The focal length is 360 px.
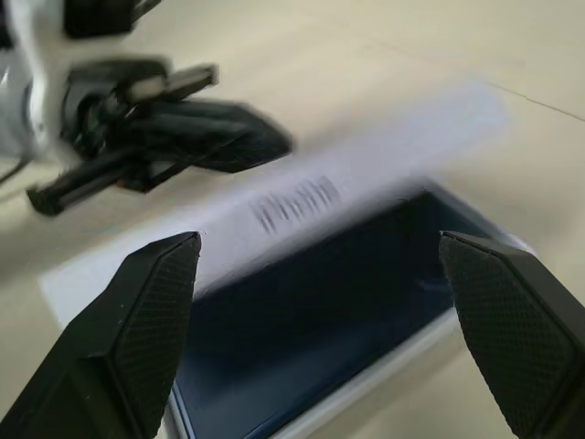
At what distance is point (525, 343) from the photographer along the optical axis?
6.6cm

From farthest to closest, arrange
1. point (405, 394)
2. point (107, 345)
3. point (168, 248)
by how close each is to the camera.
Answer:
point (405, 394)
point (168, 248)
point (107, 345)

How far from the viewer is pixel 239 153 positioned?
0.16 m

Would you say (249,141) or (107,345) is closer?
(107,345)

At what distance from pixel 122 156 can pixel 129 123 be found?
1.6 cm

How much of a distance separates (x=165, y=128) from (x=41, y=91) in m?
0.05

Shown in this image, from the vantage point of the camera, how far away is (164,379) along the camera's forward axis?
7.2 cm

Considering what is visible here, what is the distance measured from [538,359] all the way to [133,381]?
0.07 metres

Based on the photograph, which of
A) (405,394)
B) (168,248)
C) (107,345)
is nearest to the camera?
(107,345)

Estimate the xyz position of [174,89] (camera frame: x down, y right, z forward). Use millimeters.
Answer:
(-65, -57, 181)

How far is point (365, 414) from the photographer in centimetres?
13.9

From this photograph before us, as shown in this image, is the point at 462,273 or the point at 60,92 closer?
the point at 462,273

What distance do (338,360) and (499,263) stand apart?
9.8 centimetres

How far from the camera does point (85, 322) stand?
0.200 feet

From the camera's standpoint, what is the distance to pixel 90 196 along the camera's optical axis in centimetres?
17.0

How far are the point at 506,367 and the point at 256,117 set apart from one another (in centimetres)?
12.7

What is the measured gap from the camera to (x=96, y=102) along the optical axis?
6.47 inches

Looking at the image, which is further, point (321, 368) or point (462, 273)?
point (321, 368)

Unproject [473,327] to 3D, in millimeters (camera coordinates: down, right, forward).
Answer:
(25, 43, 83)

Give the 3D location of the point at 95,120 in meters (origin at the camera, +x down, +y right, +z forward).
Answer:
(-0.046, -0.090, 0.167)

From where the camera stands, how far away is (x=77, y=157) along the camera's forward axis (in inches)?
6.79

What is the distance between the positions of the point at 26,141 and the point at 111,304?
15.4 cm

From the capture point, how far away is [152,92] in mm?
173
